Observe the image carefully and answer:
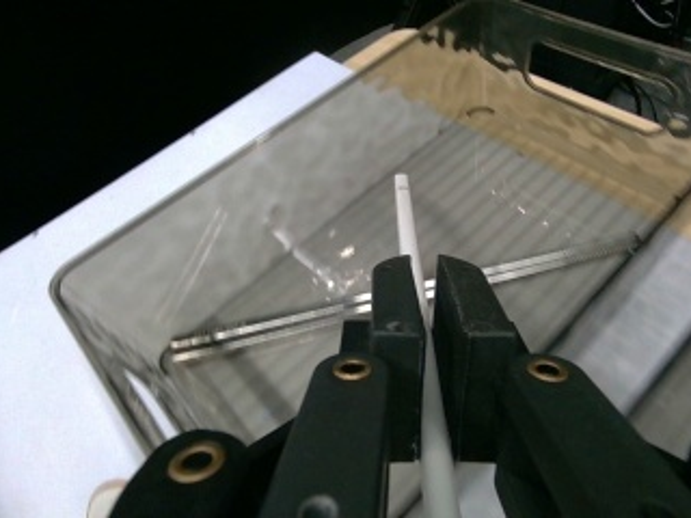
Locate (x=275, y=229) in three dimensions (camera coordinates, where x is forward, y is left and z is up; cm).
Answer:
(25.5, 3.7, 1.6)

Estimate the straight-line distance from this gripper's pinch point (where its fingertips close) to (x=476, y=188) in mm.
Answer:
175

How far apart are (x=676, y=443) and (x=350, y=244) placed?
0.175 meters

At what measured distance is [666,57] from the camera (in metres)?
0.199

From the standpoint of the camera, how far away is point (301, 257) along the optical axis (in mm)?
267

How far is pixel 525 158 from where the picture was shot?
27.5 centimetres

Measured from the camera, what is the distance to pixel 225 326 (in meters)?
0.246

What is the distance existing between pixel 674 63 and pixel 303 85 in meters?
0.248

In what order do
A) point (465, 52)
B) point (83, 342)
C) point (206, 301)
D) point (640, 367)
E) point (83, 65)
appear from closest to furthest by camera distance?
1. point (83, 342)
2. point (640, 367)
3. point (206, 301)
4. point (465, 52)
5. point (83, 65)

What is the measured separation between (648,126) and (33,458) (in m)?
0.340

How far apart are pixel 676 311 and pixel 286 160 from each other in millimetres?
196

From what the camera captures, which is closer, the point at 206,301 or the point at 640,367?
the point at 640,367

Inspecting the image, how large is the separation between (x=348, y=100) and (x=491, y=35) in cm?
10.2

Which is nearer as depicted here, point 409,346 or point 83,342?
point 409,346

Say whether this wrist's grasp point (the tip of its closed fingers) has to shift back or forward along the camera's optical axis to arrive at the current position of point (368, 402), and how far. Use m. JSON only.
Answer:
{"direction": "back", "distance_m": 0.050}

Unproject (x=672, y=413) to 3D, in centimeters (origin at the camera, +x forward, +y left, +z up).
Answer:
(18.1, -13.2, -6.3)

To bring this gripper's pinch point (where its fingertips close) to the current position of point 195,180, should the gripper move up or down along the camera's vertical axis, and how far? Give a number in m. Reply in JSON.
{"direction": "up", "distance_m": 0.041}

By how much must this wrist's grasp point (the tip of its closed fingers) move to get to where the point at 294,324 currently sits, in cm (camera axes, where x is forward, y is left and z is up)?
(12.7, 4.1, -2.7)

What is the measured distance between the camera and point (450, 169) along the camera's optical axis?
11.14 inches

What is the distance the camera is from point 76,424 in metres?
0.236

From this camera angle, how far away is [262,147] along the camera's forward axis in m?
0.219

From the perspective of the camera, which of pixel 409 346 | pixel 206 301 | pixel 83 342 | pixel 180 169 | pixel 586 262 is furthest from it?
pixel 180 169

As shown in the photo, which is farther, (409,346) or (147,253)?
(147,253)

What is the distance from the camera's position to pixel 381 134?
0.885 ft

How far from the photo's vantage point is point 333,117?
0.237m

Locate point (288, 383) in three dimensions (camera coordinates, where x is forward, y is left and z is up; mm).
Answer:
(224, 27, -59)

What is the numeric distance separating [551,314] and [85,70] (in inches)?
25.48
